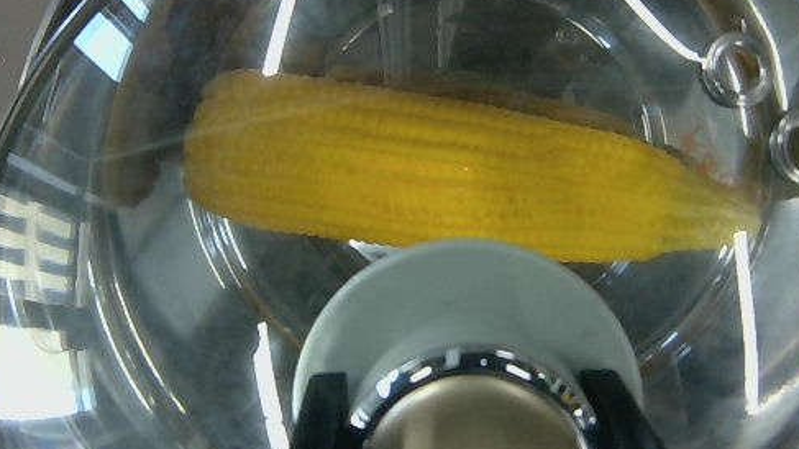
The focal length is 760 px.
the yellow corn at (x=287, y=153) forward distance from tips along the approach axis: 0.072 meters
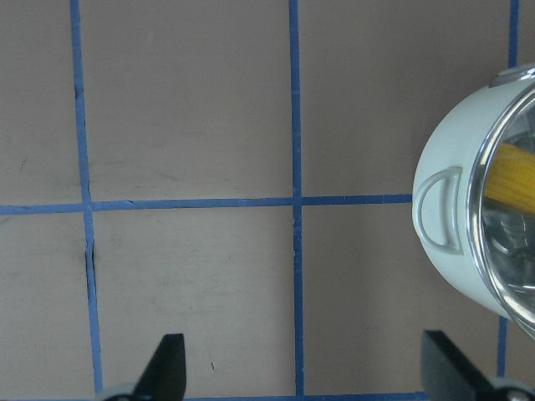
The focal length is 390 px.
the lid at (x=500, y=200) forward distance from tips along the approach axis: 0.201 meters
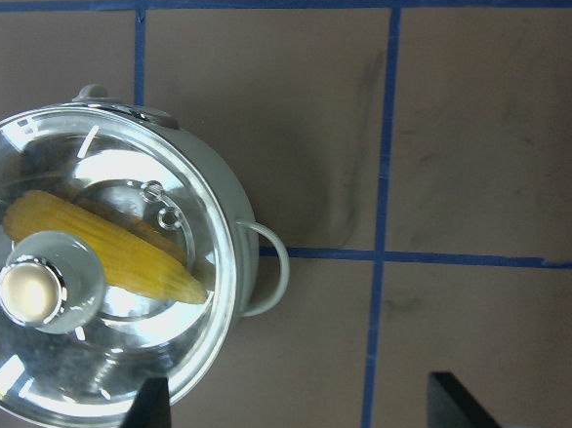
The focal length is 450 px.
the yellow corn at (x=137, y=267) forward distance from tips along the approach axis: 0.202 meters
